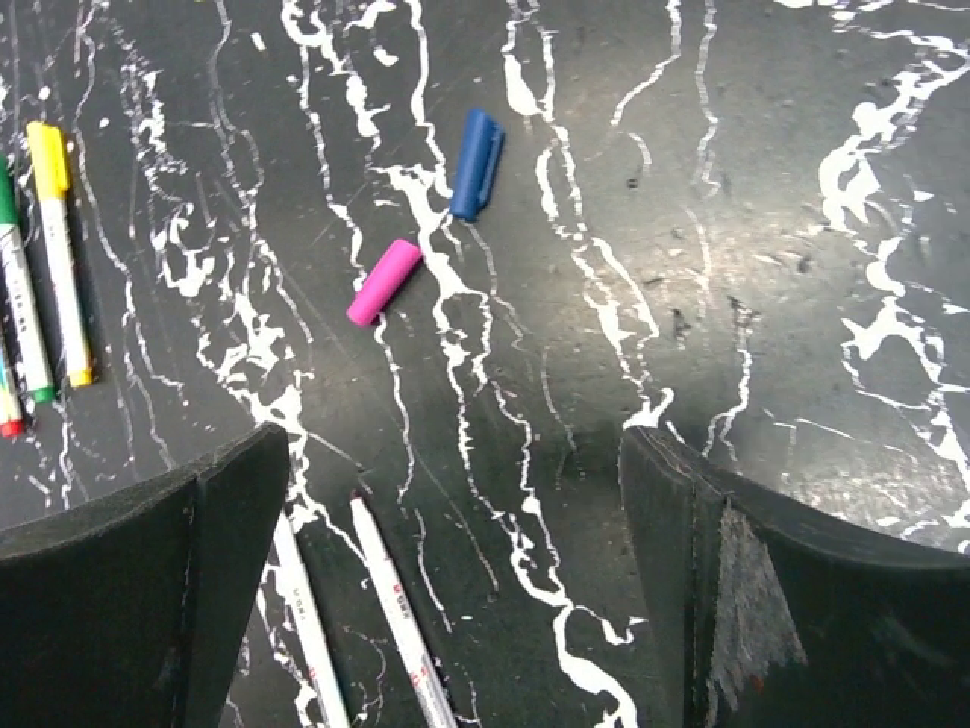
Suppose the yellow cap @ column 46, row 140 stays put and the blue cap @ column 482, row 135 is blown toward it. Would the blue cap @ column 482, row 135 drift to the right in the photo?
No
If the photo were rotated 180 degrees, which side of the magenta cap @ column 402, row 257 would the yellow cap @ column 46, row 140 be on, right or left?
Right
